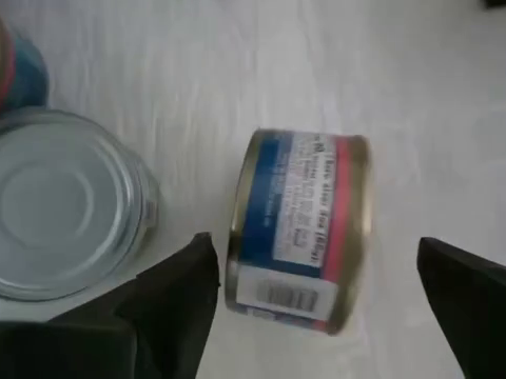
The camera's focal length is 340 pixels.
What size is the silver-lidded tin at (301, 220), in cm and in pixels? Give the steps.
Physical span ≈ 6.8 cm
Edge pixels: (284, 322), (316, 134)
Apparent span = sqrt((316 - 284)^2 + (322 - 134)^2) = 191 px
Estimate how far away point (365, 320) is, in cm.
19.3
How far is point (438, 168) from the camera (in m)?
0.206
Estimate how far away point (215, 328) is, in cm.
18.3
